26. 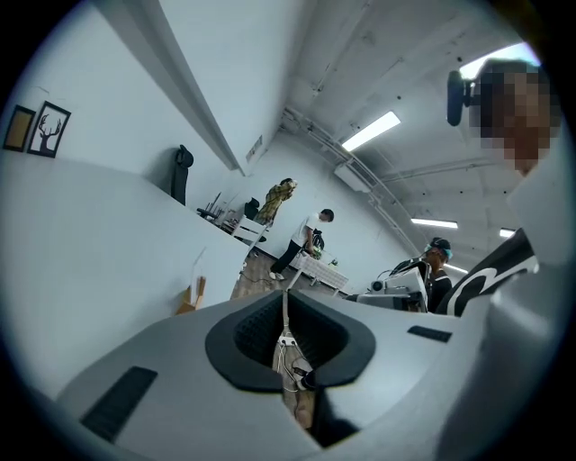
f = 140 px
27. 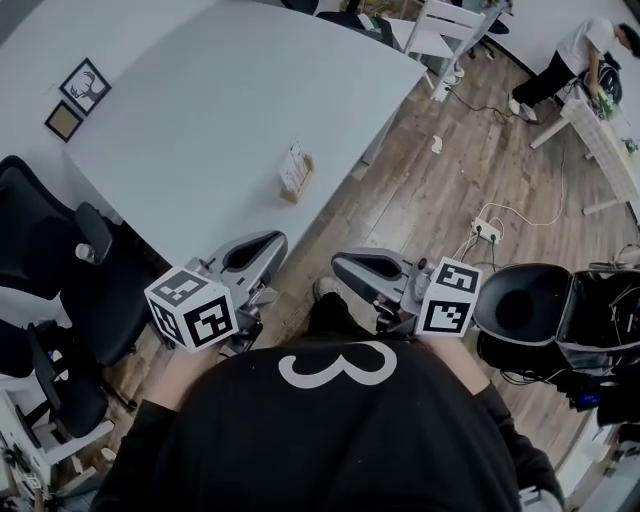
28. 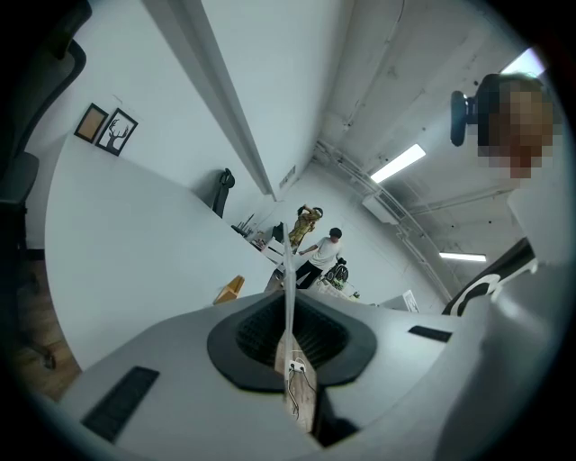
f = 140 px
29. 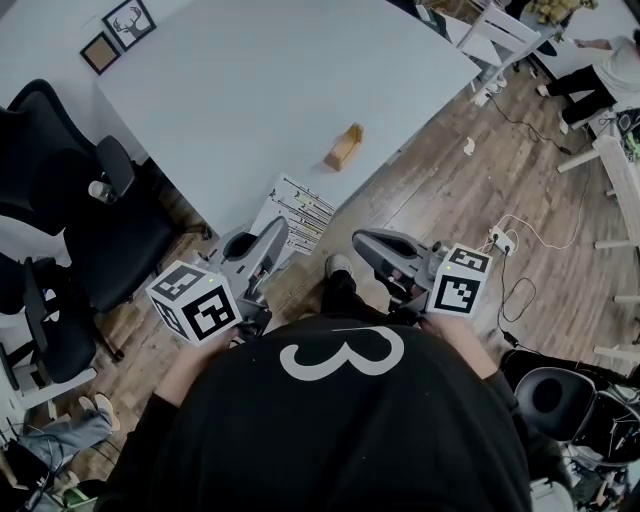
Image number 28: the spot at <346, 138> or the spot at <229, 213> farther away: the spot at <346, 138>
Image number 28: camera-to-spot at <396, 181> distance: 2.24m
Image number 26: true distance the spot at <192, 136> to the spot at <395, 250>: 5.77m
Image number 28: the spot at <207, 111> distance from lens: 0.66m
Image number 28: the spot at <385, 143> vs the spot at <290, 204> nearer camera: the spot at <385, 143>
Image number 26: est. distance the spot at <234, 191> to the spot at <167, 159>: 2.16m
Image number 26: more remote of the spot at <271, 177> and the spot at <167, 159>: the spot at <271, 177>
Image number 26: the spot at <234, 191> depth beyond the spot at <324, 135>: 0.52m
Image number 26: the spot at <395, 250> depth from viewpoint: 3.96m
